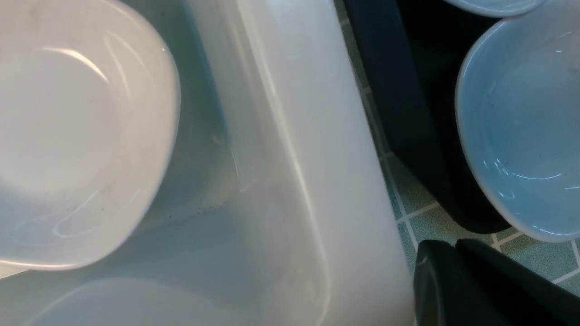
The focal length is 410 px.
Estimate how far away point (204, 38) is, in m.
0.210
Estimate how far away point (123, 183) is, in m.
0.199
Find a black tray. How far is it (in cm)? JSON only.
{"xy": [415, 34], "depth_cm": 23.6}
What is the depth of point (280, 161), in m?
0.096
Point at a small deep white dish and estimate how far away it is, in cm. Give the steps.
Position in the image: (518, 83)
Opposite edges: (517, 17), (517, 228)
Size in the image = 228 − 17 = 211 px
Actual size ≈ 11.7 cm
Distance from the camera = focal length × actual size ÷ size in the image = 410 × 11.7 ÷ 211 = 22.7 cm
